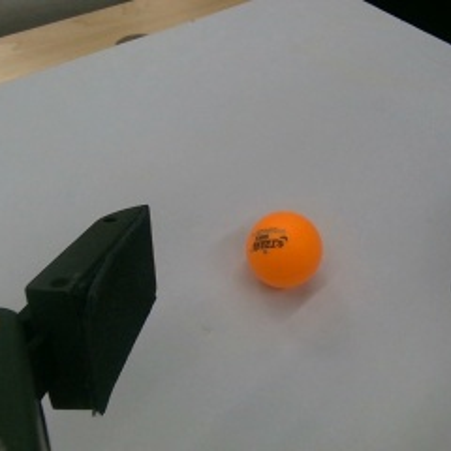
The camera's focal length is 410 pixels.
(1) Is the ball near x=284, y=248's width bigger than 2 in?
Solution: no
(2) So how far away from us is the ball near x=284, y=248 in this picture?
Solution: 19.8 cm.
